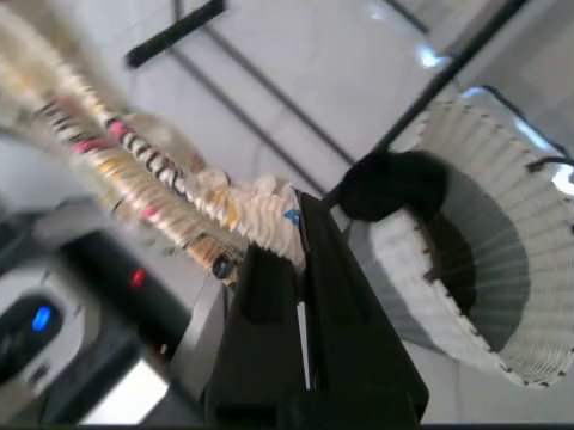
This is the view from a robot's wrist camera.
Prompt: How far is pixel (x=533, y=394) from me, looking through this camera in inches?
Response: 43.5 inches

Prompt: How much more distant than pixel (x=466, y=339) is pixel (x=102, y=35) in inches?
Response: 19.5 inches

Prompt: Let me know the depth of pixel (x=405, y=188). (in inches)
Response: 25.4 inches

